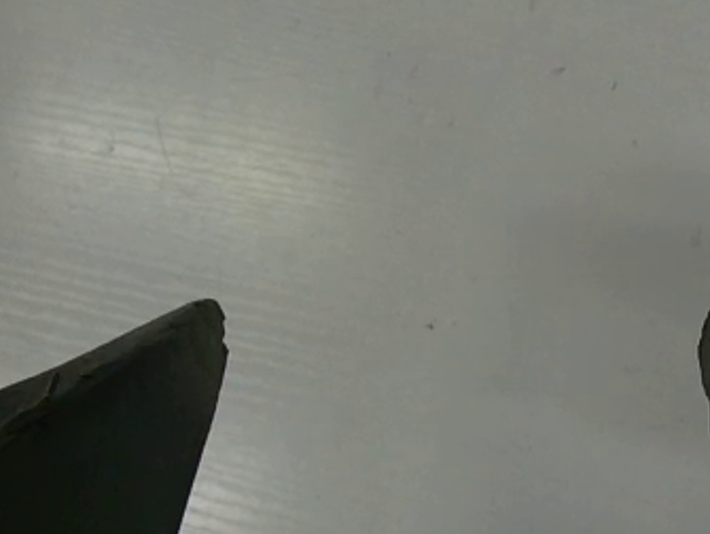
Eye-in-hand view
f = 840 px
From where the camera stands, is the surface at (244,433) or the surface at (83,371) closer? The surface at (83,371).
